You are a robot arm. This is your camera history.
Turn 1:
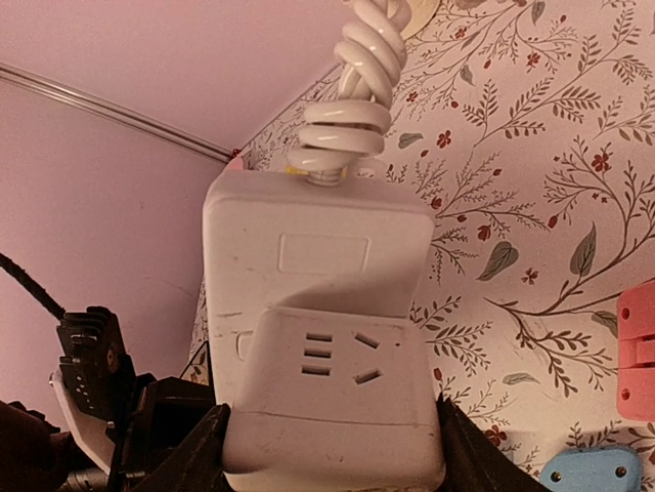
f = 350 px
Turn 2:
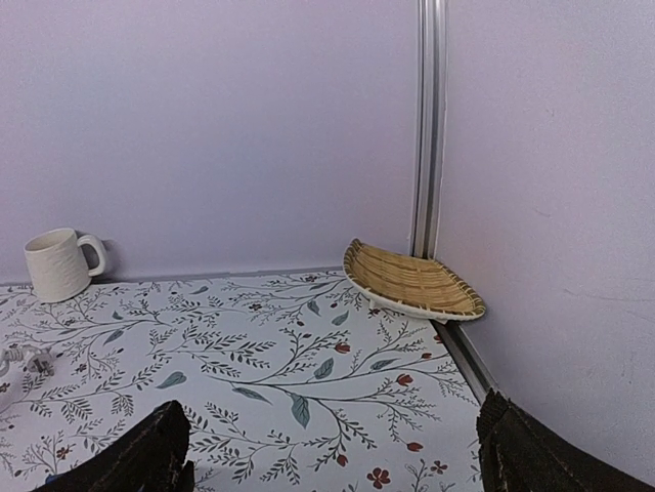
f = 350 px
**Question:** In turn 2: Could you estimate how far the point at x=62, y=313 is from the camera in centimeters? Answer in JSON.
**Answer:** {"estimate_cm": 38.2}

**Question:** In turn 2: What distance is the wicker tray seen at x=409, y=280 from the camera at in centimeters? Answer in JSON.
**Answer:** {"estimate_cm": 46.1}

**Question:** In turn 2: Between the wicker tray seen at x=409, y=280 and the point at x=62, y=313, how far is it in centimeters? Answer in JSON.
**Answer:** {"estimate_cm": 48.8}

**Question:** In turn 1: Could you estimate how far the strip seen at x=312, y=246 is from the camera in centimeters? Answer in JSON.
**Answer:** {"estimate_cm": 10.4}

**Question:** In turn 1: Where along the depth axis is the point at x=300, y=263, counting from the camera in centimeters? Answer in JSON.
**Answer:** {"estimate_cm": 10.7}

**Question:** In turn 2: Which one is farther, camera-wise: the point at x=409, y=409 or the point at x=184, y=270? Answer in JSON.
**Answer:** {"estimate": "point at x=184, y=270"}

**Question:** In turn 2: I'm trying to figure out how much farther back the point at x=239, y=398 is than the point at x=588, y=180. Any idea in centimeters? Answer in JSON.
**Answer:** {"estimate_cm": 7.6}

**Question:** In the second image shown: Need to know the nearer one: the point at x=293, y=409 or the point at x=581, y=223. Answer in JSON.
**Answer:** {"estimate": "point at x=581, y=223"}

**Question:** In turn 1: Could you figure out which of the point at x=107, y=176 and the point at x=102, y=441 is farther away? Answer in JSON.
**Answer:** {"estimate": "point at x=107, y=176"}

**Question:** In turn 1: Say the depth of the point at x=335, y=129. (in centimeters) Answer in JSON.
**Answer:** {"estimate_cm": 9.4}

